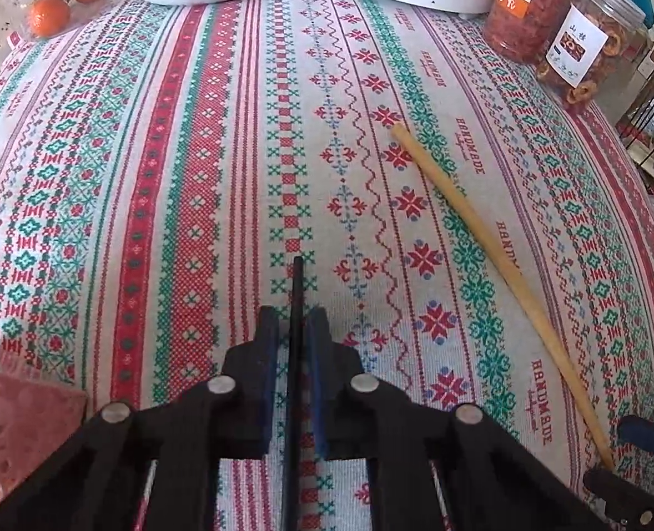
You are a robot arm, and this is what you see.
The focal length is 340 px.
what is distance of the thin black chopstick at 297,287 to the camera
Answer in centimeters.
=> 13.2 cm from the camera.
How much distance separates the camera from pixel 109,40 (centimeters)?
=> It's about 18.5 cm away.
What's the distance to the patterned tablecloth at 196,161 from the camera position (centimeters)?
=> Maybe 15.1 cm.
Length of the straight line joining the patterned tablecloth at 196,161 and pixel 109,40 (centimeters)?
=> Around 16.8 cm.
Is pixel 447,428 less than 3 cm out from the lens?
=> no
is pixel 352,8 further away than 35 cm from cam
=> no
